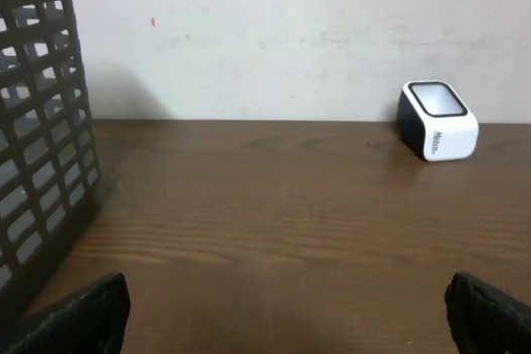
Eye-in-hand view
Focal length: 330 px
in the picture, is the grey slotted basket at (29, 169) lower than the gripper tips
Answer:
No
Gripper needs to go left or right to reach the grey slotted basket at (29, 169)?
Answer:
Left
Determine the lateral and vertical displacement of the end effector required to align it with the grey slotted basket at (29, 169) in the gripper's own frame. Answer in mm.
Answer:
199mm left, then 36mm down
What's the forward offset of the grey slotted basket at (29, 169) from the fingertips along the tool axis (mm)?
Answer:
160mm
